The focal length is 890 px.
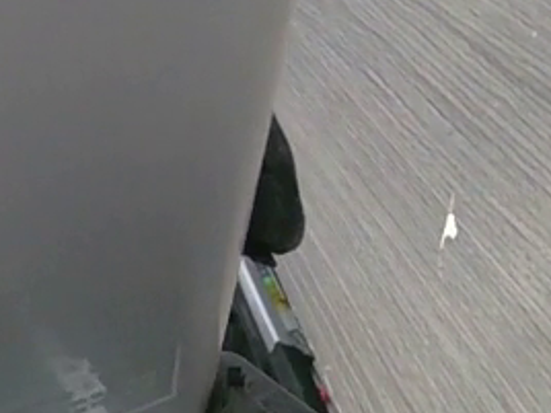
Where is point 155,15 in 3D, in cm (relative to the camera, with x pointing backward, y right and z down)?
(-6.1, -0.8, -1.3)

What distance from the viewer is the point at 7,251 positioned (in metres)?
0.07

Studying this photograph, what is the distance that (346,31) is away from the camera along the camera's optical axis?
530mm

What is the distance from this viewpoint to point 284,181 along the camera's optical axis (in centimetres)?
9.5

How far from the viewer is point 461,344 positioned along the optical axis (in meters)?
0.38

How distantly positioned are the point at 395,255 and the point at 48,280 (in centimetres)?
35.7

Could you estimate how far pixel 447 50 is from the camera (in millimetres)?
444

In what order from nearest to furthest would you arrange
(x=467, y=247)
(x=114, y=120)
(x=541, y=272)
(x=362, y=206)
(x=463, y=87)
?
(x=114, y=120), (x=541, y=272), (x=467, y=247), (x=463, y=87), (x=362, y=206)

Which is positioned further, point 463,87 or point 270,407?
point 463,87

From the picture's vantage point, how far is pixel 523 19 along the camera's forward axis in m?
0.40

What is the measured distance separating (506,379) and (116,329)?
281 millimetres

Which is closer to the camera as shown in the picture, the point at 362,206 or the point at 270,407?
the point at 270,407

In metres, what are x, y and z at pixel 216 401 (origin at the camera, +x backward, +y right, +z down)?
(-0.123, -0.008, 0.027)

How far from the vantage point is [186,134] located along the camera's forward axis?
0.239ft

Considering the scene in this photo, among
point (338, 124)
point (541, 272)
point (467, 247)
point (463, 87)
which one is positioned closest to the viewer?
point (541, 272)

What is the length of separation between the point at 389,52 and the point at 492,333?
176 mm

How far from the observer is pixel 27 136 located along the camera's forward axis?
0.212ft

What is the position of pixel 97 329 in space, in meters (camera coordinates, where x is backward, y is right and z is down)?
(-0.092, -0.018, 0.013)

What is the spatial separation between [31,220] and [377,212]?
386 mm

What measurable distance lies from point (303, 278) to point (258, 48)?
430 millimetres

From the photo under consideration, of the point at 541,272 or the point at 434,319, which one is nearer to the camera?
the point at 541,272

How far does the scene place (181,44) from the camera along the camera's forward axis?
6.5 cm

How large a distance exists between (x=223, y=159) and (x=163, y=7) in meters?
0.02
